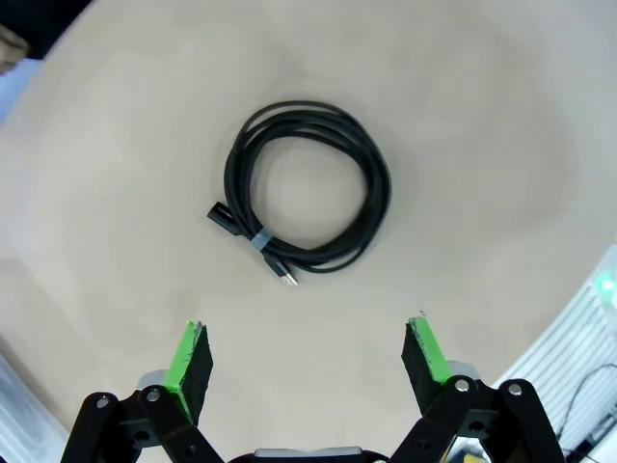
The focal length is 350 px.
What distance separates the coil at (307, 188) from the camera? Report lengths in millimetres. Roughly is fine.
294 millimeters
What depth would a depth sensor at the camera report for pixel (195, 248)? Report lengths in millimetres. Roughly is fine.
299 millimeters
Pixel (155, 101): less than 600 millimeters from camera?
Yes
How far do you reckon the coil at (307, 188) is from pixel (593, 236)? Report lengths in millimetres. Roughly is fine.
338 millimeters
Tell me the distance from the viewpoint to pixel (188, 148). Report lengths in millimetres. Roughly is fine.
286 millimeters
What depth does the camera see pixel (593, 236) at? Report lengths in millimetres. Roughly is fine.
312 millimeters
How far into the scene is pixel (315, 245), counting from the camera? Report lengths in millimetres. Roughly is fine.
302 millimeters
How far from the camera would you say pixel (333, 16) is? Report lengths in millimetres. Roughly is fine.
271 millimeters
